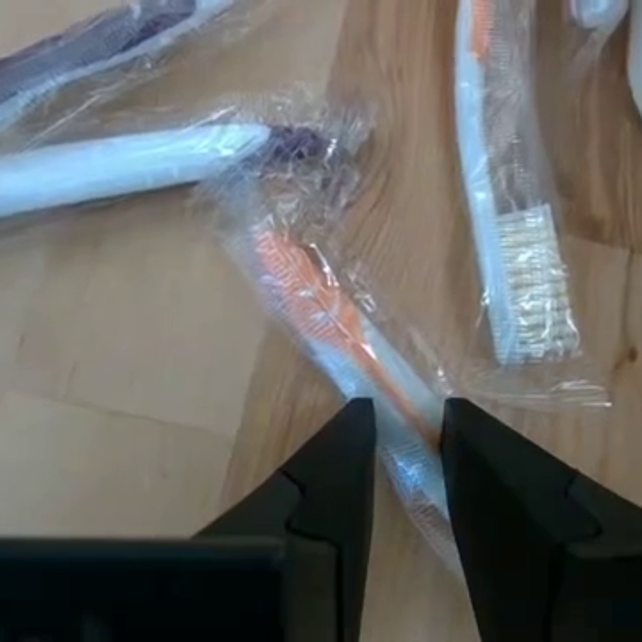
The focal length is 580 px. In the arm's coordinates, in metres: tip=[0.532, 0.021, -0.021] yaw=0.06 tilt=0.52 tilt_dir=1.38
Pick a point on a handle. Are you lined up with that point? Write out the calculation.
Handle: pixel (382, 386)
Going straight down, the gripper lands at: (411, 421)
Error right in the image ~ -0.006 m
Error up in the image ~ 0.006 m
Image right, in the arm's axes = (cos(yaw), sin(yaw)) = (cos(0.06), sin(0.06)) = (0.998, 0.060)
Image up, in the arm's axes = (-sin(yaw), cos(yaw)) = (-0.060, 0.998)
Move = error right * image right + error up * image up = -0.006 * (0.998, 0.060) + 0.006 * (-0.060, 0.998) = (-0.006, 0.006) m
Goal = tip + move = (0.532, 0.021) + (-0.006, 0.006) = (0.526, 0.027) m
Length of the move = sqrt((-0.006)**2 + 0.006**2) = 0.008 m
Lined up (within 0.02 m)? 0.008 < 0.02, so yes
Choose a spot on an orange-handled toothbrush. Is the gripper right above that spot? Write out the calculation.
Orange-handled toothbrush: pixel (318, 312)
Going straight down, the gripper lands at: (411, 421)
Error right in the image ~ -0.018 m
Error up in the image ~ 0.020 m
Image right, in the arm's axes = (cos(yaw), sin(yaw)) = (cos(0.06), sin(0.06)) = (0.998, 0.060)
Image up, in the arm's axes = (-sin(yaw), cos(yaw)) = (-0.060, 0.998)
Move = error right * image right + error up * image up = -0.018 * (0.998, 0.060) + 0.020 * (-0.060, 0.998) = (-0.019, 0.019) m
Goal = tip + move = (0.532, 0.021) + (-0.019, 0.019) = (0.513, 0.040) m
Length of the move = sqrt((-0.019)**2 + 0.019**2) = 0.027 m
Lined up (within 0.02 m)? 0.027 >= 0.02, so no
